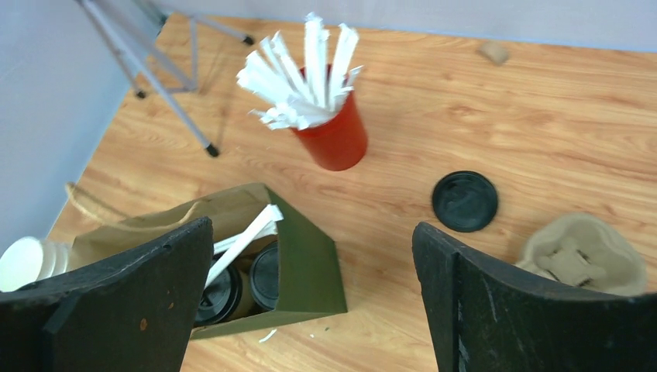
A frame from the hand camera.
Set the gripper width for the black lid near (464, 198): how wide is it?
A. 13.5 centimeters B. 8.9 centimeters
B
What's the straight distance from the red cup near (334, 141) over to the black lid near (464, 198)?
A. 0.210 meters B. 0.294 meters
A
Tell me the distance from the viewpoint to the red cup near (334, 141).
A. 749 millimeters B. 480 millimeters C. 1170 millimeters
B
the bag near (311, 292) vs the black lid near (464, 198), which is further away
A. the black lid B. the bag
A
